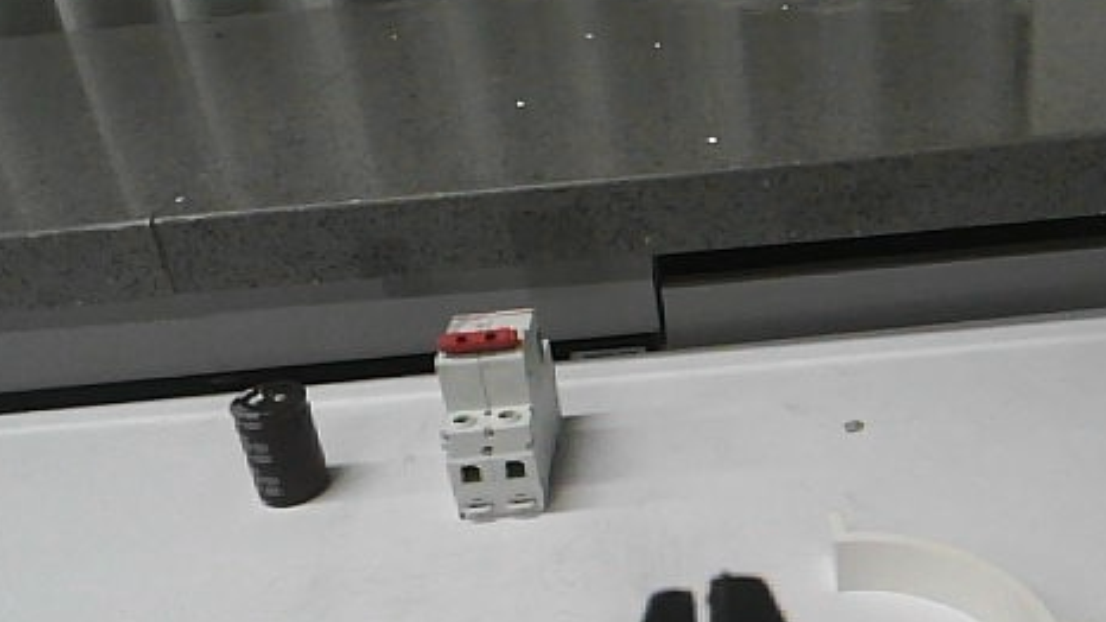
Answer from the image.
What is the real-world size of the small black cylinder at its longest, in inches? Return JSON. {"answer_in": 2}
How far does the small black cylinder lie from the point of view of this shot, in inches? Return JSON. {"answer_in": 19}
